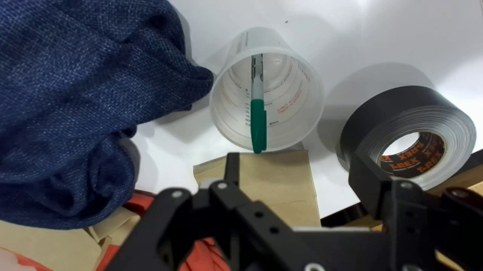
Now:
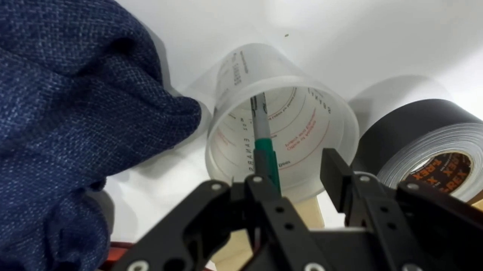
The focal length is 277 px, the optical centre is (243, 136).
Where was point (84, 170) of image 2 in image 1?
[122, 117]
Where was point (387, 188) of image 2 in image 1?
on the gripper
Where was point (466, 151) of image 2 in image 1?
[440, 132]
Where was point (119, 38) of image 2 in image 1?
[155, 16]
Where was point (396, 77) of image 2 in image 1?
[381, 64]
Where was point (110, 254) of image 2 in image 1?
[134, 198]
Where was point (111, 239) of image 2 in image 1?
[136, 186]
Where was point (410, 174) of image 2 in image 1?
[395, 154]
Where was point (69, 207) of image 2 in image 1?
[109, 145]
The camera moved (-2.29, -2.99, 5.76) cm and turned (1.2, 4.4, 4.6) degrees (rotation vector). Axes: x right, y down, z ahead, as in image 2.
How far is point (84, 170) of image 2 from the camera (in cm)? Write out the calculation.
In image 1: (122, 117)
Lens distortion: small
Corrected for the turn = (122, 117) rotated by (-1.2, -4.4, -4.6) degrees = (95, 133)
Shift in y = 133 - 170 = -37 px
Pixels from centre = 133 - 136 = -3 px
Depth = (focal length * move down - pixels from centre * move ahead) / shift = (277 * (-2.99) - (-3) * 5.76) / (-37) = (-828.23 - (-17.28)) / (-37) = -810.95 / (-37) = 21.9 cm
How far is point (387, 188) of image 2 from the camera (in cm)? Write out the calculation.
In image 1: it moves with the camera, so can't triangulate
Depth ≈ 13.1 cm
